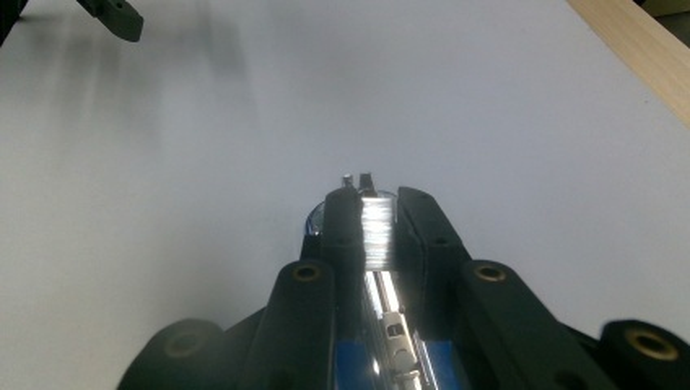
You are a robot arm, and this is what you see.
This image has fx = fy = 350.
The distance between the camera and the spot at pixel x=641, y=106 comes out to 24.8 cm.
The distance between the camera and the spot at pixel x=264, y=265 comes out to 18.8 cm.
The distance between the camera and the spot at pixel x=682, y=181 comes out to 21.2 cm.
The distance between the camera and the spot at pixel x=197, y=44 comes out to 29.6 cm.
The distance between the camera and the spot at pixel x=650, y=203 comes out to 20.4 cm.
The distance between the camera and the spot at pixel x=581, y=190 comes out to 21.0 cm.
